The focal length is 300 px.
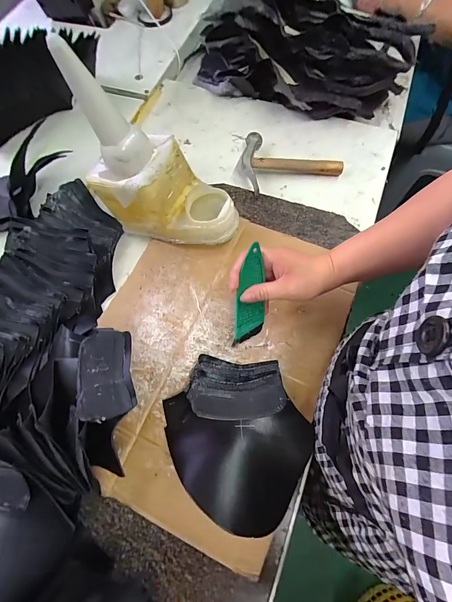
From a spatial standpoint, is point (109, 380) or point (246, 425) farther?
point (246, 425)

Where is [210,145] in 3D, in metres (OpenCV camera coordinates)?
(-0.031, -0.313, 0.610)

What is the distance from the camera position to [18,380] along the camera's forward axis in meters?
0.42

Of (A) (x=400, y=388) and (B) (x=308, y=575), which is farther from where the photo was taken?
(B) (x=308, y=575)

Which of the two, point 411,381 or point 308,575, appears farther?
point 308,575

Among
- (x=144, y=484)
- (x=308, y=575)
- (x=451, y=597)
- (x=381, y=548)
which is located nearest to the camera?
(x=451, y=597)

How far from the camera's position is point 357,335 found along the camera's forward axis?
1.222 feet

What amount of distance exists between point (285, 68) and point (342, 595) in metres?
1.46

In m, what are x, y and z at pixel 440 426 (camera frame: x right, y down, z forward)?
(0.124, 0.072, 0.175)

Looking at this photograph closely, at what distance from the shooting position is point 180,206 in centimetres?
47.3

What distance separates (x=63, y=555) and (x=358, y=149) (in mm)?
783

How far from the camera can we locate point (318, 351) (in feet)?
1.41

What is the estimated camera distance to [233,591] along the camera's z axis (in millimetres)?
341

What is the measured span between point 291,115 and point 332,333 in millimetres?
486

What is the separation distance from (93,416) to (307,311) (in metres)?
0.31

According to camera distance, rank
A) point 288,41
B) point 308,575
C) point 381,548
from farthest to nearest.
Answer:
point 308,575 > point 288,41 > point 381,548

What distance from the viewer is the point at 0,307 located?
44.7 centimetres

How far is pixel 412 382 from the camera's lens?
193 mm

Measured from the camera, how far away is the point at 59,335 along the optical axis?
0.39 metres

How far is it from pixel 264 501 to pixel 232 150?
59.4 cm

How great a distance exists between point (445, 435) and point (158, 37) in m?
0.98

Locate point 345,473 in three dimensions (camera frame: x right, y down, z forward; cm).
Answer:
(12.1, 17.5, 30.7)

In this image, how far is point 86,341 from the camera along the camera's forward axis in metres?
0.37
